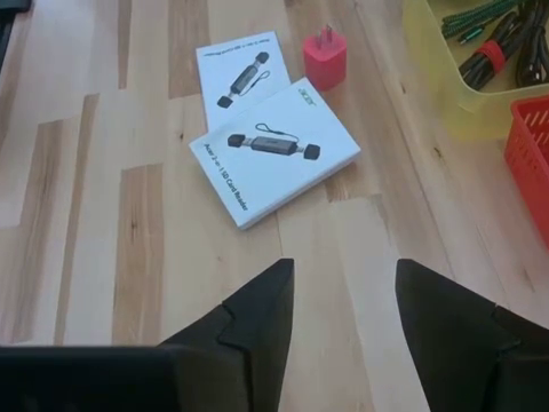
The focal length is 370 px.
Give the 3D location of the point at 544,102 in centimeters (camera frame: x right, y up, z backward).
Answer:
(19.7, 7.6, -25.1)

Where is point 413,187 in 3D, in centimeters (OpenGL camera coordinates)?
(11.6, 1.6, -29.9)

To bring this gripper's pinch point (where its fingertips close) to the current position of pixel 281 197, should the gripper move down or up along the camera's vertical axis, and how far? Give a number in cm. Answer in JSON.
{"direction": "up", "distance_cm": 2.6}

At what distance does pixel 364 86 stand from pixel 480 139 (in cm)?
11.9

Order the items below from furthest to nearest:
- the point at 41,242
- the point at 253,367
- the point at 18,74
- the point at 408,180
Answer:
the point at 18,74 → the point at 41,242 → the point at 408,180 → the point at 253,367

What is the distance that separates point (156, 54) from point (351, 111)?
225mm

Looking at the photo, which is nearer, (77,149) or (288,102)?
(288,102)

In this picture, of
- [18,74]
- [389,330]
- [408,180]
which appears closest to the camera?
[389,330]

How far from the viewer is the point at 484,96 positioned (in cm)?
25.2

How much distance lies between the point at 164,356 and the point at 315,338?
0.787ft

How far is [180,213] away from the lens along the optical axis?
322mm

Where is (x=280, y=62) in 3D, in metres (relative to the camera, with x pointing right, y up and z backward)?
(0.007, 0.138, -0.360)

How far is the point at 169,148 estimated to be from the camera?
0.354 meters

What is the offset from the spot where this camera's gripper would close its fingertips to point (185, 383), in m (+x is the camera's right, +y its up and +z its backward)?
(-0.030, 0.002, 0.070)

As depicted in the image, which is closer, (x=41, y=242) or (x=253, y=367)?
(x=253, y=367)

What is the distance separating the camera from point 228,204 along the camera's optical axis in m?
0.296

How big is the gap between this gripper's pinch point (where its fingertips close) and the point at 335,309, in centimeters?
17.0

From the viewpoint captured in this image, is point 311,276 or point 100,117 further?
point 100,117

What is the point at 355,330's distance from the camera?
0.845 ft

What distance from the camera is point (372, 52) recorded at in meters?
0.373

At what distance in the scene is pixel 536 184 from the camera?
0.812ft

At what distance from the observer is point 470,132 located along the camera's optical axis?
0.299 m

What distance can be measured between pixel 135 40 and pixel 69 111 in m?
0.109

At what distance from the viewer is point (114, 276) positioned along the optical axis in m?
0.305

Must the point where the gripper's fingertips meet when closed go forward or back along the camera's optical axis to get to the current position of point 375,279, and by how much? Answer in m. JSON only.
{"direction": "forward", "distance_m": 0.163}

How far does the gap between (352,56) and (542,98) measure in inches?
7.24

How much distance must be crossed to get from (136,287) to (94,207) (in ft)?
0.289
